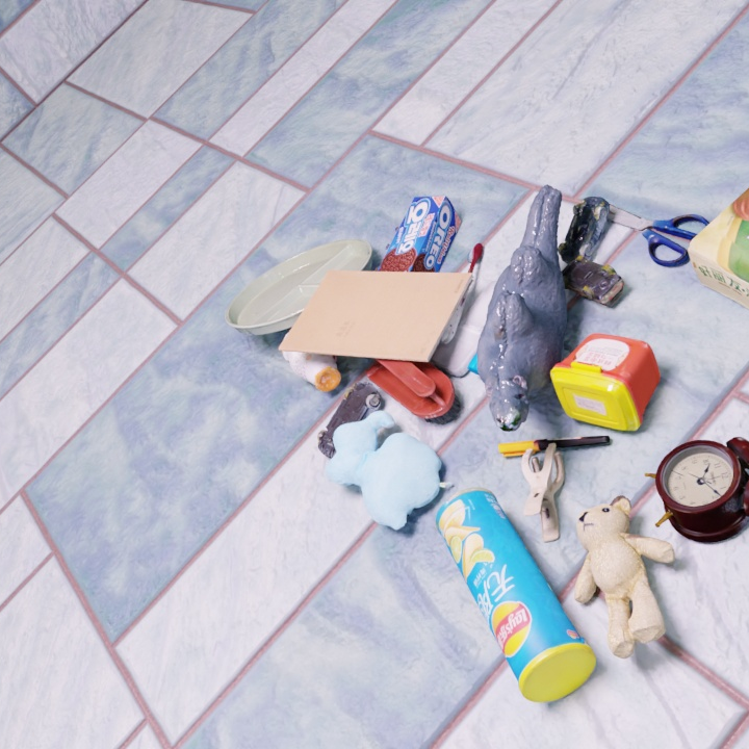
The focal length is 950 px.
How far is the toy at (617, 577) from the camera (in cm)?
84.6
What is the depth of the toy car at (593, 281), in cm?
110.1
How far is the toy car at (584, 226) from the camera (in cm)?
115.5
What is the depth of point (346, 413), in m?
1.154
